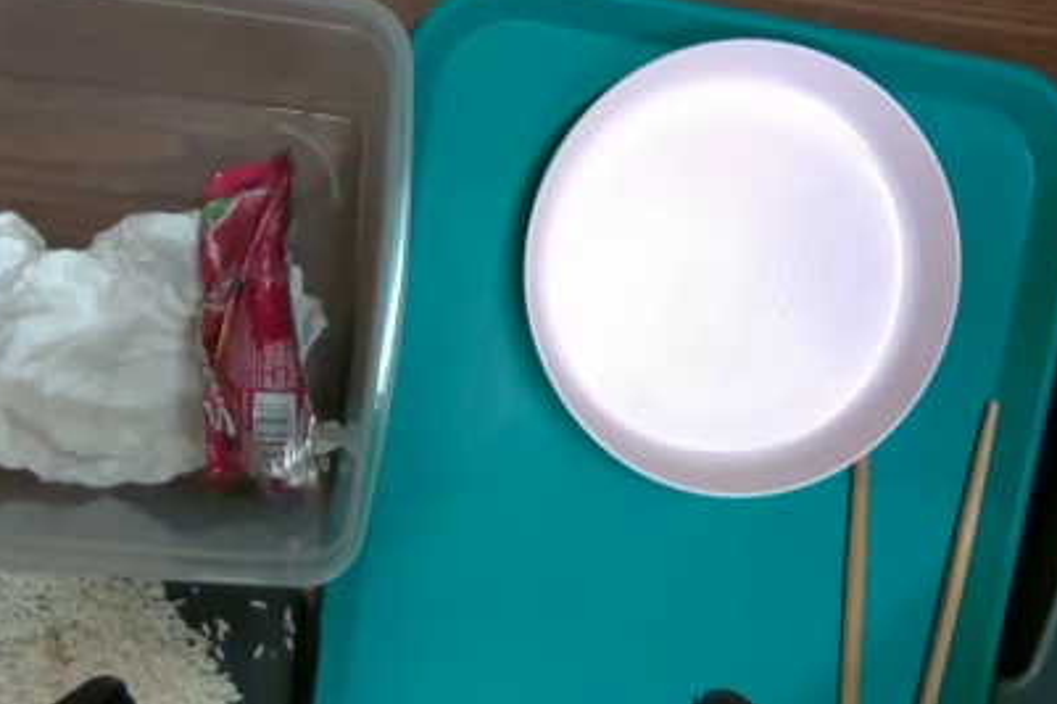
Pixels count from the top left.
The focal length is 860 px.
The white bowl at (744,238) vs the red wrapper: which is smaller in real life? the red wrapper
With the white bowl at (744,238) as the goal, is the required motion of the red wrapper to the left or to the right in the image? right
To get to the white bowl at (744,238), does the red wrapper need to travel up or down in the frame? up
